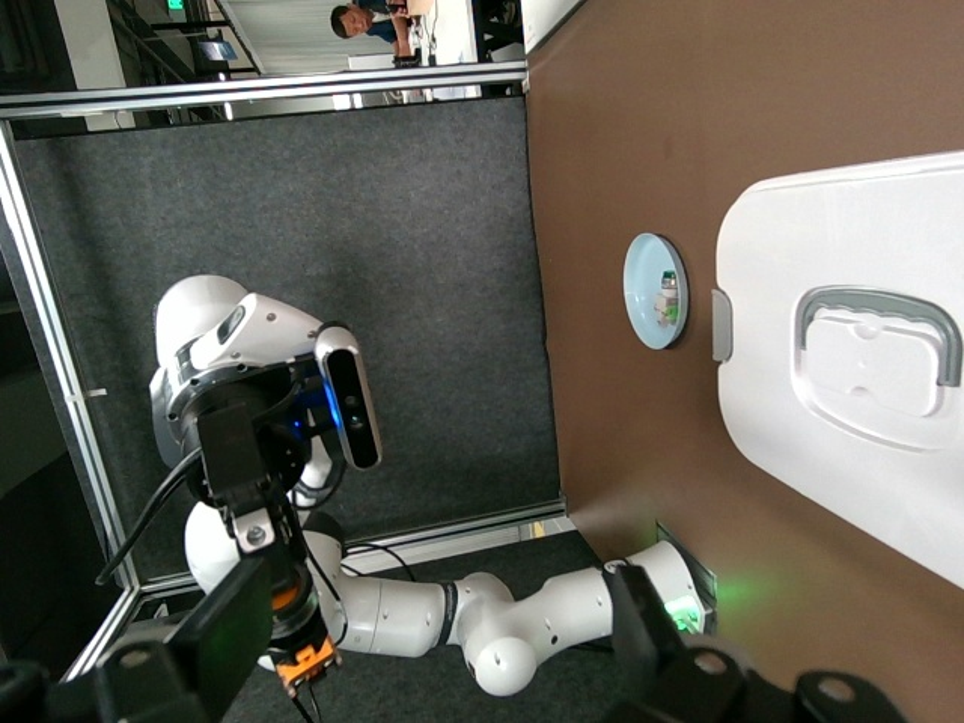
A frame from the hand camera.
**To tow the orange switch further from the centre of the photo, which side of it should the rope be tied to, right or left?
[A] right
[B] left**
B

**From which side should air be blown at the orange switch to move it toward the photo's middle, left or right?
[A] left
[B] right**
A

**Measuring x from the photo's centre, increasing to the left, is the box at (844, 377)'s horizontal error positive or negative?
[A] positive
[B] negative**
B

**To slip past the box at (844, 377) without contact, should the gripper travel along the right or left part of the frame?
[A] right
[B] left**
B

